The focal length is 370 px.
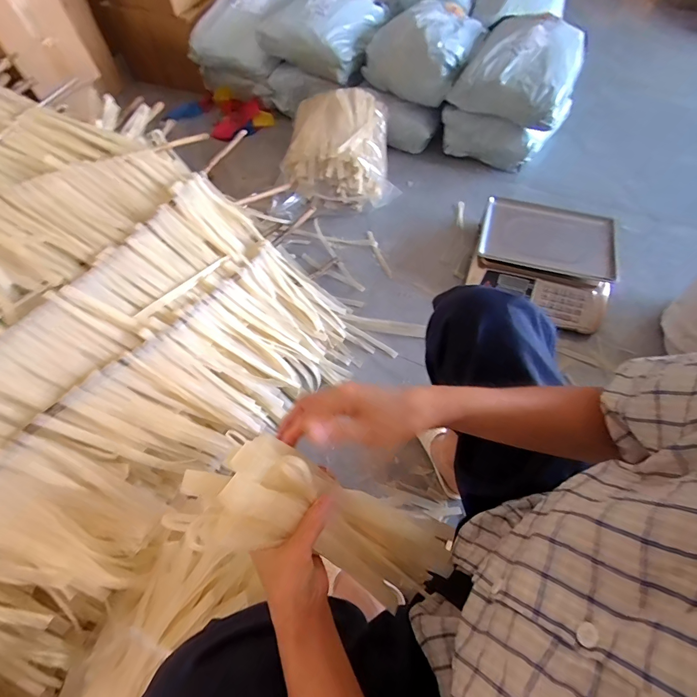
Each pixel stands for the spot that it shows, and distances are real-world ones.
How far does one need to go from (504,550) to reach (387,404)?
0.155 metres

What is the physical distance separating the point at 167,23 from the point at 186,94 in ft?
0.790

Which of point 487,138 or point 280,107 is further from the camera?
point 280,107

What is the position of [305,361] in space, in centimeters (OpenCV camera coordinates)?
(-10.0, 3.1, 85.5)

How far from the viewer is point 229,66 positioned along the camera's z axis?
54.85 inches

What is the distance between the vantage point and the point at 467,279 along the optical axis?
102.6cm

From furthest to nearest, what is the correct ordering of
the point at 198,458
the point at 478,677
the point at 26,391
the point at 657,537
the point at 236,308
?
1. the point at 236,308
2. the point at 198,458
3. the point at 26,391
4. the point at 478,677
5. the point at 657,537

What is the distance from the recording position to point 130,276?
28.93 inches

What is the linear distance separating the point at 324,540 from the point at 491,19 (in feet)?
6.621

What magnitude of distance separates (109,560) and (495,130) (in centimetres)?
147.4

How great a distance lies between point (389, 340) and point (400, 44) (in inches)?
40.06

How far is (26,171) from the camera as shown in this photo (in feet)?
2.581

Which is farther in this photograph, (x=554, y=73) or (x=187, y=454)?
(x=554, y=73)

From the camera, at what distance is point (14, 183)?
0.747m

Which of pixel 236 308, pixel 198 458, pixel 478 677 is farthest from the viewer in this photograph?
pixel 236 308

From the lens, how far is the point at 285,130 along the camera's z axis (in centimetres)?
147.8

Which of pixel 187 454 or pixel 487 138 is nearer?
pixel 187 454

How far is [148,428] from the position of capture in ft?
2.159

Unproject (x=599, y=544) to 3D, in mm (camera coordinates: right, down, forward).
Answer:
(153, 119, 225)

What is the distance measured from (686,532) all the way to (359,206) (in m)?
1.124

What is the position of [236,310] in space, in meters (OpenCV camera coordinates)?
(-0.245, -0.083, 0.813)

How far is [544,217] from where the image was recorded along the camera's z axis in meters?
0.999

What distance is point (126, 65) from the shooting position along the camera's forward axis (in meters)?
1.595
